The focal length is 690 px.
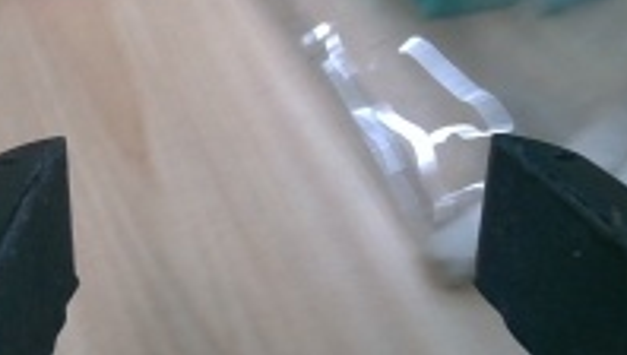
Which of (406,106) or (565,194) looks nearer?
(565,194)

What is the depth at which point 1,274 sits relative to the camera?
0.068m

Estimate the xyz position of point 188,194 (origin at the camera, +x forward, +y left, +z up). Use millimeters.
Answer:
(162, 30, -4)

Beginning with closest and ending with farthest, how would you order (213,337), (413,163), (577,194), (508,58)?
(577,194)
(213,337)
(413,163)
(508,58)

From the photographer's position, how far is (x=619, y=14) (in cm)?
21.3

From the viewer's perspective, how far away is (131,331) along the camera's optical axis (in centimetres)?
14.3

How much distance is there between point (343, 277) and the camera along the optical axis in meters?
0.156

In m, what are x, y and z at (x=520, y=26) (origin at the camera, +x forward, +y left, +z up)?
(0.205, -0.059, 0.043)

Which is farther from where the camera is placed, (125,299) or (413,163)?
(413,163)

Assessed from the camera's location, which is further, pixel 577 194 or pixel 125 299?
pixel 125 299

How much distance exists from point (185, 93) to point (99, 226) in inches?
1.71

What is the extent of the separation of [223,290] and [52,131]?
2.35 inches

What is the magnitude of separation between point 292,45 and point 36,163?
0.377ft

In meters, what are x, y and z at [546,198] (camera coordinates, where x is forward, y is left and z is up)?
(0.089, -0.028, -0.002)

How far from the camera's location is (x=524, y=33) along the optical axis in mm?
204

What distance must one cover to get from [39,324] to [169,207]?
7.9 centimetres

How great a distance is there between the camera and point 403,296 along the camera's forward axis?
15.6 cm

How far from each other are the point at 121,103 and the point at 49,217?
9.3 cm

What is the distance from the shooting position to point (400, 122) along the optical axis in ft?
0.595

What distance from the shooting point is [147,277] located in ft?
0.490

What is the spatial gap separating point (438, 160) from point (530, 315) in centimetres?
8.6

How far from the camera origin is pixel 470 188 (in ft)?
0.568

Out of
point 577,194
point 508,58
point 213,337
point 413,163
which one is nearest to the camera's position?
point 577,194
